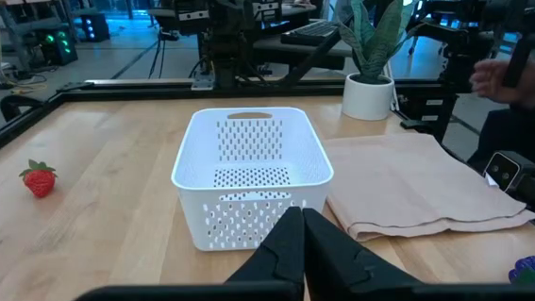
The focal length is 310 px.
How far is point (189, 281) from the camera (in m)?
0.272
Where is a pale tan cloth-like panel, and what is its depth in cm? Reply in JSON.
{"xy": [416, 187], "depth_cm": 39.7}
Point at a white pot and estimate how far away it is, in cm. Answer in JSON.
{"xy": [367, 99], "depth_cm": 58.6}
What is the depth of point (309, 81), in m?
0.763
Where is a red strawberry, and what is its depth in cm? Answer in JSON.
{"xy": [38, 179], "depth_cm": 36.6}
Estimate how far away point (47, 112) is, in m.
0.597
